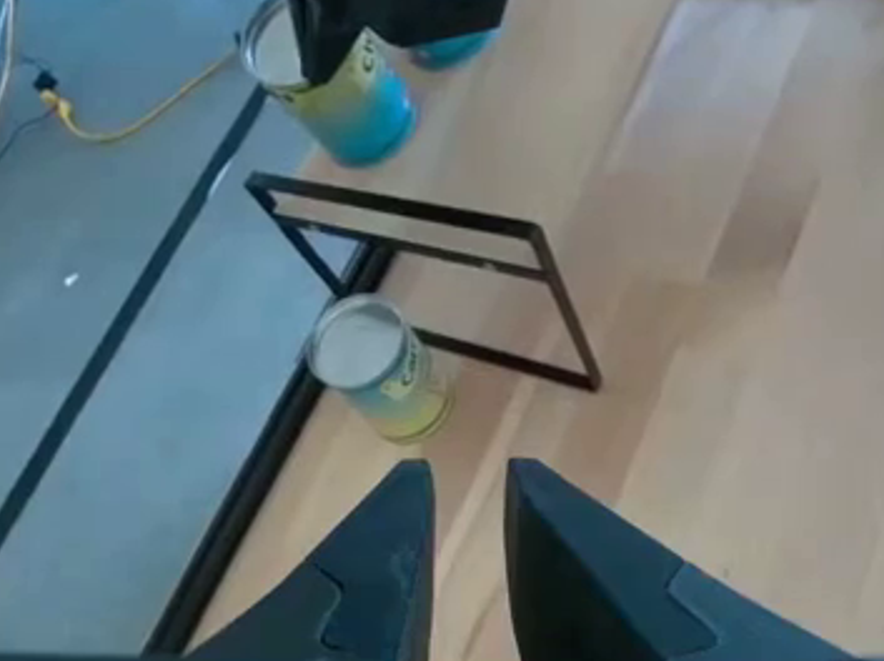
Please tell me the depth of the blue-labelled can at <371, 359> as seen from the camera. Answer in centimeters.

That's 51.5 cm.

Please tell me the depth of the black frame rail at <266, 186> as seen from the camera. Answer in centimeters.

That's 50.8 cm.

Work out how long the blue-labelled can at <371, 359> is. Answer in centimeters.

Roughly 11.3 cm at its longest.

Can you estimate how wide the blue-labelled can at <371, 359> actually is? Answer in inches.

2.3 in wide.

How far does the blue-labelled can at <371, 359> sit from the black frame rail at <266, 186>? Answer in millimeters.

Straight line: 127 mm.

